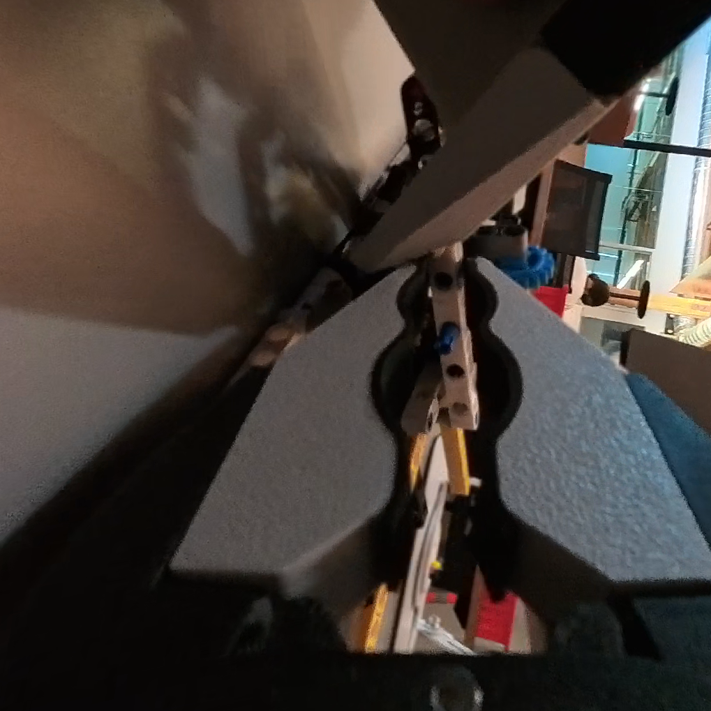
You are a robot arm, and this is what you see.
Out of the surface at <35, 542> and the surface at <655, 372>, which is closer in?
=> the surface at <35, 542>
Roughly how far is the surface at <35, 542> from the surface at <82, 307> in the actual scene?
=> 3.1cm
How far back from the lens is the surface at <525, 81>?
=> 7.9cm
